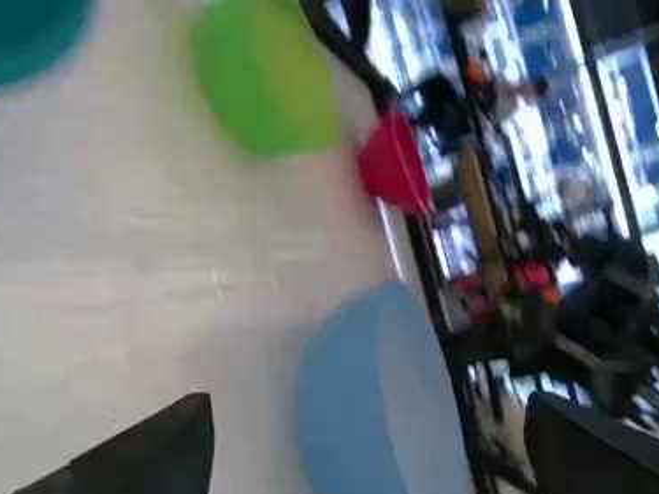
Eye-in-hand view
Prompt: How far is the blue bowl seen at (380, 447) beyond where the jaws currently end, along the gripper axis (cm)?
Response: 19.5

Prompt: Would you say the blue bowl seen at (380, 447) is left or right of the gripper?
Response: right

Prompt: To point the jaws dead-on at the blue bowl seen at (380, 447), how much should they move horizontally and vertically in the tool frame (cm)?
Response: 2.6 to the right, 13.0 down

